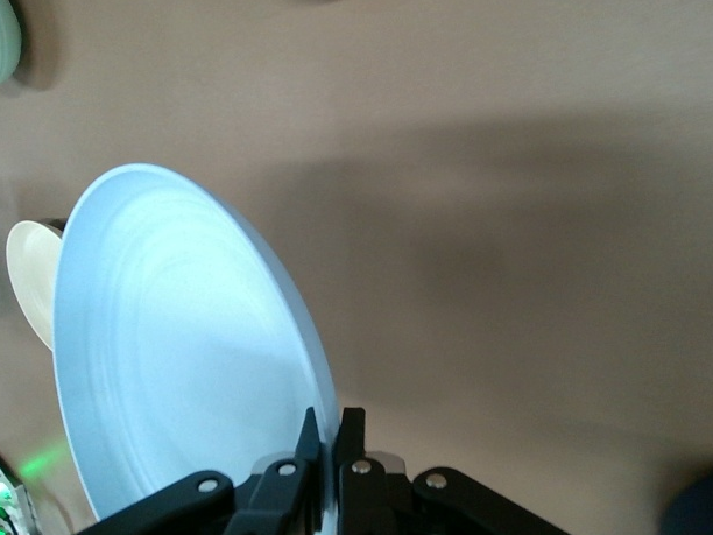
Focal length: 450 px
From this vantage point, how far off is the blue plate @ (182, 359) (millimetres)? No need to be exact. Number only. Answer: 221
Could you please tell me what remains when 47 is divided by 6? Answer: a remainder of 5
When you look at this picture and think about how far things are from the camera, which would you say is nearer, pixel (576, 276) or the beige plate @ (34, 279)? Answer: pixel (576, 276)
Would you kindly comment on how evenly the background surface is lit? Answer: It is lit unevenly, with broad soft shadows on the right and brighter patches elsewhere.
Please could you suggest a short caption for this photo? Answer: Robot gripper holding a light blue plate
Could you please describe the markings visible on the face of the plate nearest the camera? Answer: faint concentric rings
